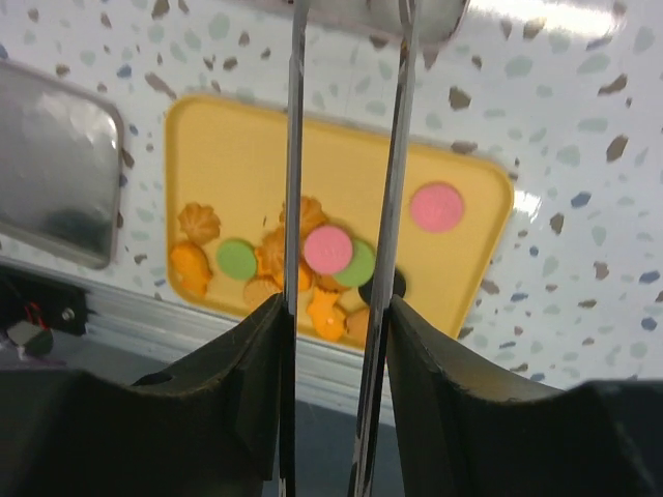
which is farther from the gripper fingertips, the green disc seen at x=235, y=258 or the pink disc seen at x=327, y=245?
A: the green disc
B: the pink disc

A: the green disc

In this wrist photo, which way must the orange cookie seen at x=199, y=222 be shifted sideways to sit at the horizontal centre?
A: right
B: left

A: right

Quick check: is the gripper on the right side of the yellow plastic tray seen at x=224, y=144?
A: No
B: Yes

B: Yes

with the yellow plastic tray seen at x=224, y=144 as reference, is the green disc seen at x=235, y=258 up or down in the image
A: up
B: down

B: down

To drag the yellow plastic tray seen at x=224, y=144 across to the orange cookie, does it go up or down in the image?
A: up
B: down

B: down

